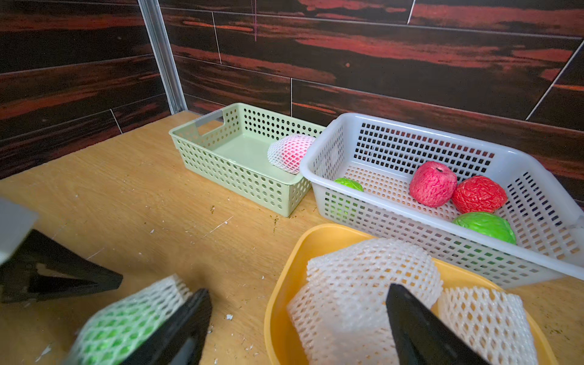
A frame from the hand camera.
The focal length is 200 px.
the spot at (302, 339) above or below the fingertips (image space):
below
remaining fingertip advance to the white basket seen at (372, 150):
389 mm
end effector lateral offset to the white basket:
right: 172 mm
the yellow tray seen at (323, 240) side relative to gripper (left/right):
right
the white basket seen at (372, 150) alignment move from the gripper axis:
right: 172 mm and down: 63 mm
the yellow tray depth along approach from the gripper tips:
153 mm
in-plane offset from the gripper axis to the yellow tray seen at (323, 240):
right: 36 mm and down: 104 mm
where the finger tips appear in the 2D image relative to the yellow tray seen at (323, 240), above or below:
below
